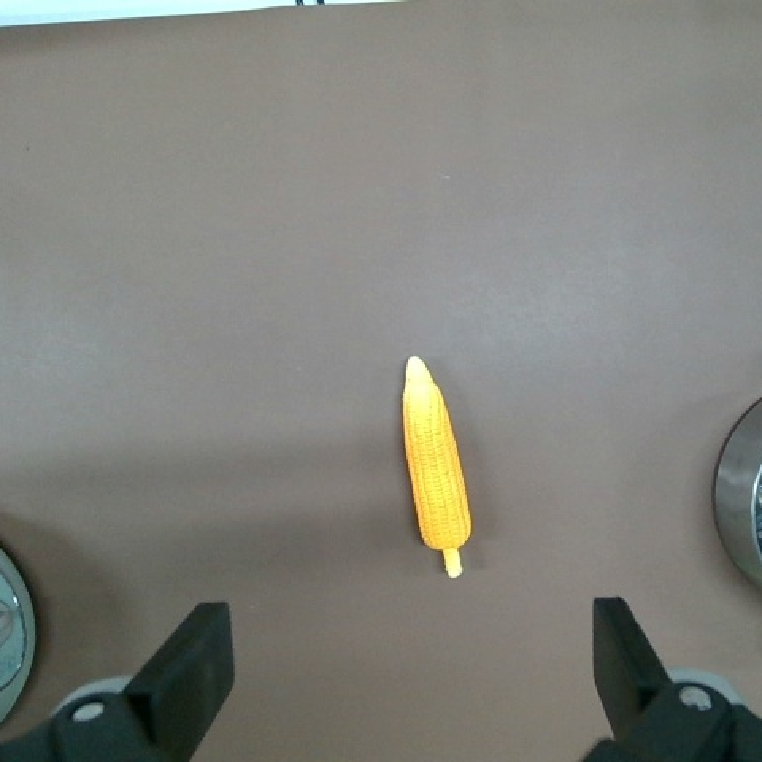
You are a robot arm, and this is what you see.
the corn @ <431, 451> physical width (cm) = 4.5
